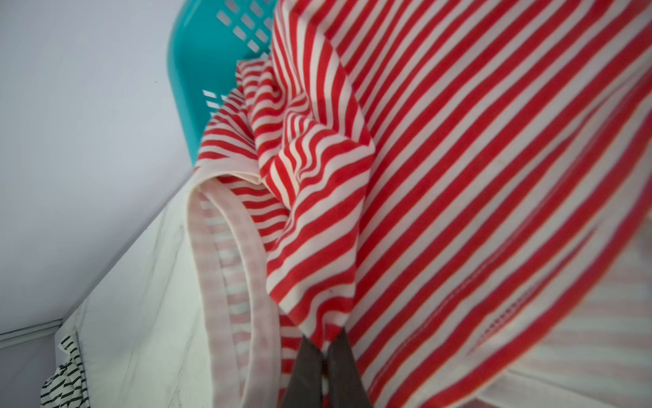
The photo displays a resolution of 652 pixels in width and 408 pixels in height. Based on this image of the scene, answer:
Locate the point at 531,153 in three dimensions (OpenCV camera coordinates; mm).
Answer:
(86, -17, 94)

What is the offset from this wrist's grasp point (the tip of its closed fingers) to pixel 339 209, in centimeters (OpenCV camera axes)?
(0.8, -4.6, 0.3)

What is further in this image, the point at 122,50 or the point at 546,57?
the point at 122,50

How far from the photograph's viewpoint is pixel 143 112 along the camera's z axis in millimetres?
259

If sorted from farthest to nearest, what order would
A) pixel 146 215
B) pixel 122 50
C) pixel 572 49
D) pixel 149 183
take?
pixel 146 215 → pixel 149 183 → pixel 122 50 → pixel 572 49

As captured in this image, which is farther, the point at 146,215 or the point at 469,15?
the point at 146,215

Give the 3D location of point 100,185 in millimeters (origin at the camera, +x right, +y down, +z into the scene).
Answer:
(-310, -15, 319)

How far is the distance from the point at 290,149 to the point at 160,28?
195 millimetres

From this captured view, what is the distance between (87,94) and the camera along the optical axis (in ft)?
0.726

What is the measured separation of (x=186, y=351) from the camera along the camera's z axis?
31.7 centimetres

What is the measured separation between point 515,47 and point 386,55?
5.6 centimetres

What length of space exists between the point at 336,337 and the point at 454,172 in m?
0.082

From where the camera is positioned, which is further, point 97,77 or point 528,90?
point 97,77

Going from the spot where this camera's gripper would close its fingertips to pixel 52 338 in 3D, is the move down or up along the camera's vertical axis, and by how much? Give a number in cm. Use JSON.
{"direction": "down", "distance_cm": 32.6}

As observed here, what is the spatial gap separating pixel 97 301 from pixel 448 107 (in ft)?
2.335

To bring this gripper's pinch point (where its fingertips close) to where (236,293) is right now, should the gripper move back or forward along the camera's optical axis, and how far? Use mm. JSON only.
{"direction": "forward", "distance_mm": 30}

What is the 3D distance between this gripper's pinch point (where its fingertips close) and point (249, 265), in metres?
0.047

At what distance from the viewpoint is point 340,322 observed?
0.086 m

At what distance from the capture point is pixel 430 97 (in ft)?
0.359

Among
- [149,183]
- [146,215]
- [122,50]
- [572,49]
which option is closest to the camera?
[572,49]

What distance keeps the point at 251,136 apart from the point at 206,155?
31 millimetres

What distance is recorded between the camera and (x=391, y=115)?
119mm

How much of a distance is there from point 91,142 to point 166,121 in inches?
3.18

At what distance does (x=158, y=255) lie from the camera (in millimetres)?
371

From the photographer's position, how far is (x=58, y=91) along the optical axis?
0.209 meters

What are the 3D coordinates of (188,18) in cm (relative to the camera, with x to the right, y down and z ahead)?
(-9.6, -12.0, 16.4)

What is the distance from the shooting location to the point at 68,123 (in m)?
0.235
